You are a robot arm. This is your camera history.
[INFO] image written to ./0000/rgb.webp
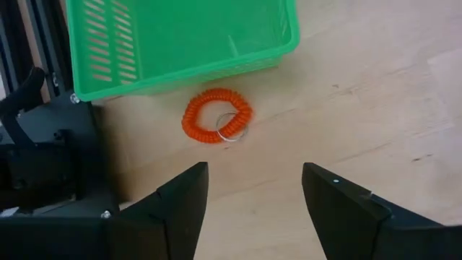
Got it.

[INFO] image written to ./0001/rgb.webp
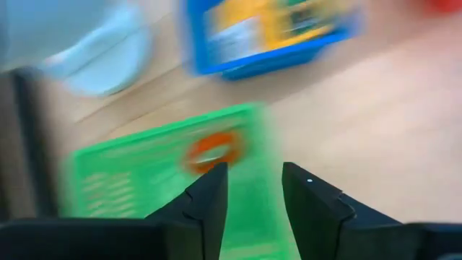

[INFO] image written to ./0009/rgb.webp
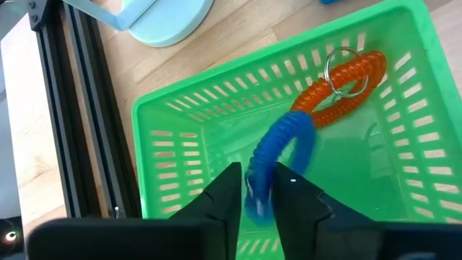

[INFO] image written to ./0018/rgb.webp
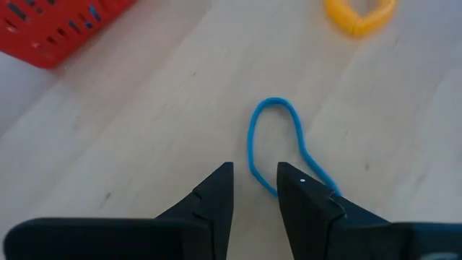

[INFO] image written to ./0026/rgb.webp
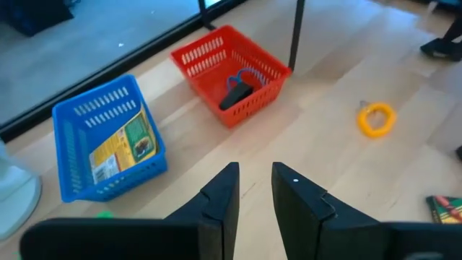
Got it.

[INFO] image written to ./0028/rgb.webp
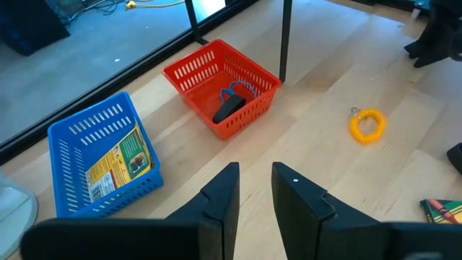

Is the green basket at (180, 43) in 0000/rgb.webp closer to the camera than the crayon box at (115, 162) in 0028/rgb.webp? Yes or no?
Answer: Yes
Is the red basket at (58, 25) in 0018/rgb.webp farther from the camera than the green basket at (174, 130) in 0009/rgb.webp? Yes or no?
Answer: No
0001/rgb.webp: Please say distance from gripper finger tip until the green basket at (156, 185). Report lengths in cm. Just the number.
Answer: 14.1
